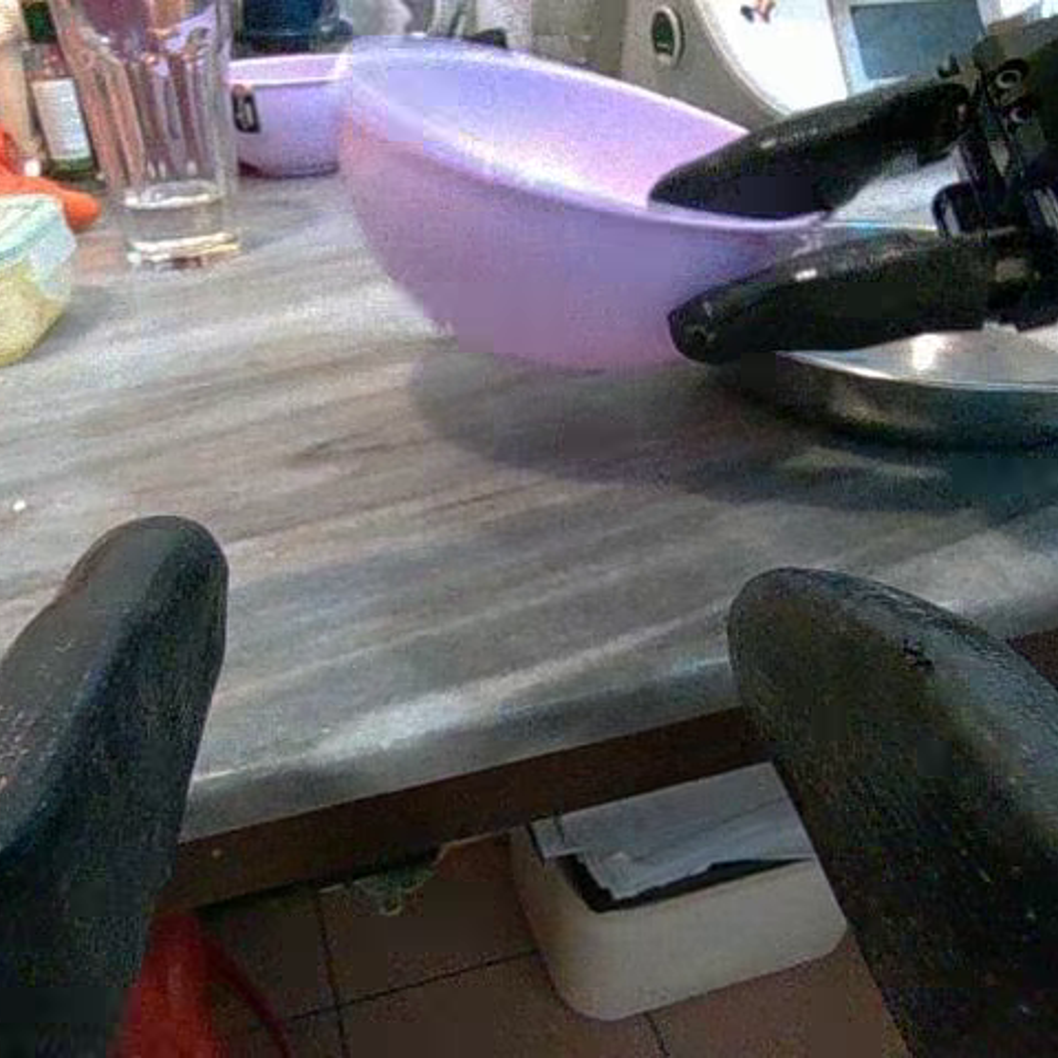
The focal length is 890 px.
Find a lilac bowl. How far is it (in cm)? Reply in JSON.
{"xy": [499, 170], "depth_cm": 19.9}
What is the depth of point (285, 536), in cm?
23.7
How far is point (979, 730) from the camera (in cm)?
6.5
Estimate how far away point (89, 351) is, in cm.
35.3
